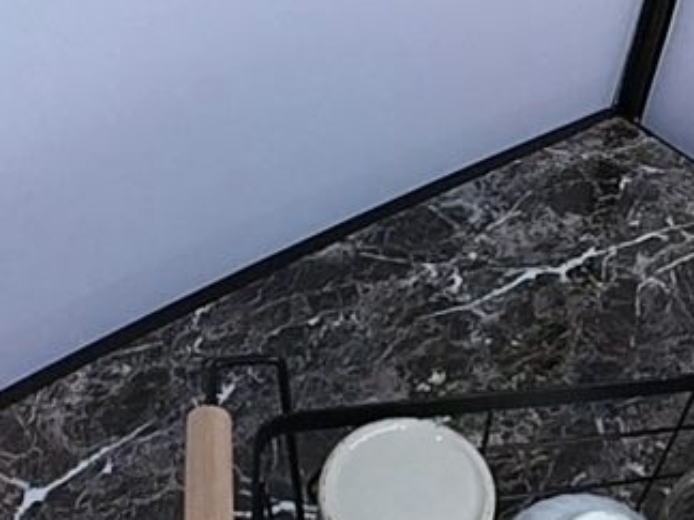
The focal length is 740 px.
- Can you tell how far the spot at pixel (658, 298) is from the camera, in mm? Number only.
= 611
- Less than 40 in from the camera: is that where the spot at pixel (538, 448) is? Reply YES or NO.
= YES
